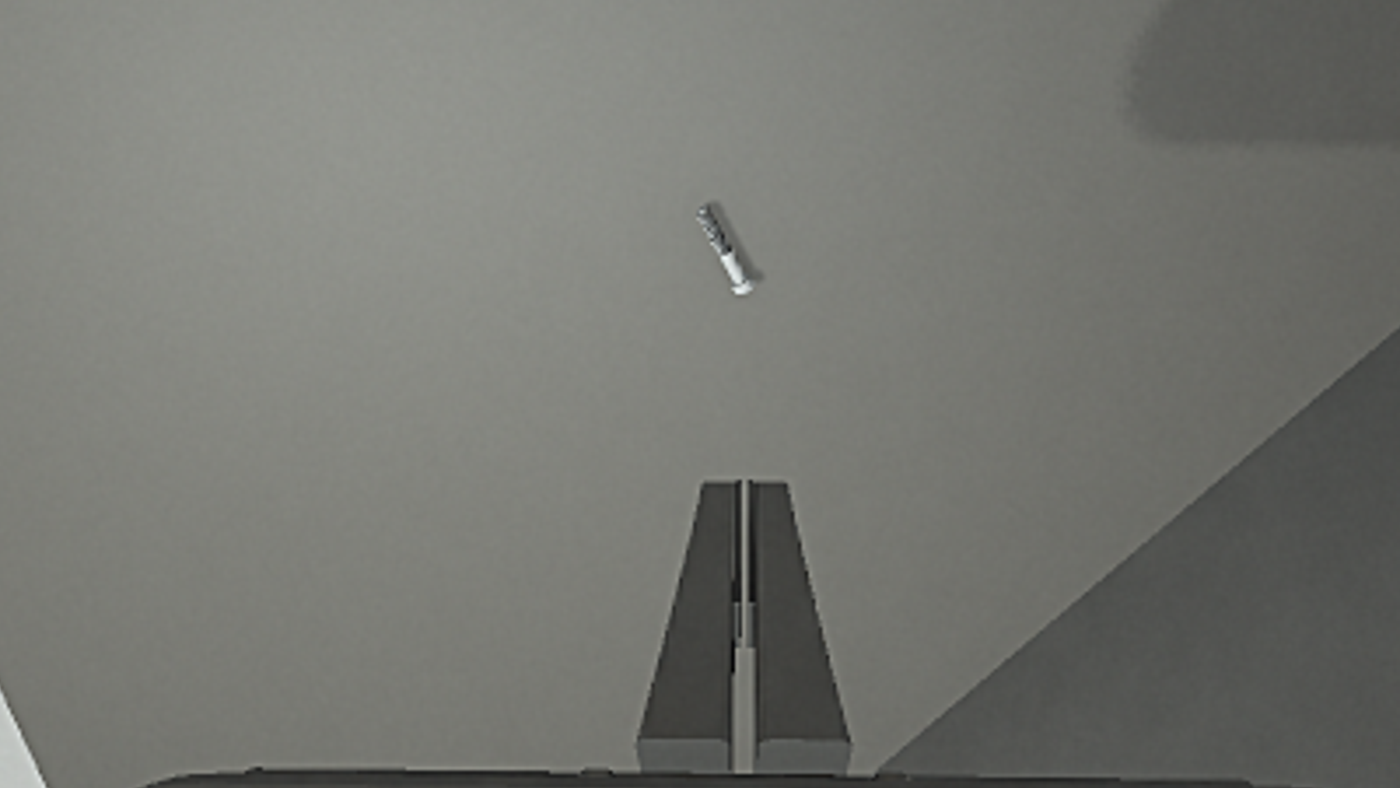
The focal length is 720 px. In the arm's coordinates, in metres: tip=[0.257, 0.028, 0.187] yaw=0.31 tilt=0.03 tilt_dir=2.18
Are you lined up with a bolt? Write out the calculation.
Bolt: pixel (726, 253)
Going straight down, the gripper lands at: (750, 161)
Error right in the picture ~ -0.009 m
Error up in the picture ~ -0.035 m
Picture right, in the arm's axes = (cos(yaw), sin(yaw)) = (cos(0.31), sin(0.31)) = (0.952, 0.305)
Picture up, in the arm's axes = (-sin(yaw), cos(yaw)) = (-0.305, 0.952)
Move = error right * picture right + error up * picture up = -0.009 * (0.952, 0.305) + (-0.035) * (-0.305, 0.952) = (0.002, -0.036) m
Target = tip + move = (0.257, 0.028) + (0.002, -0.036) = (0.259, -0.008) m
Distance to move = sqrt(0.002**2 + (-0.036)**2) = 0.036 m
Lined up (within 0.02 m)? 0.036 >= 0.02, so no
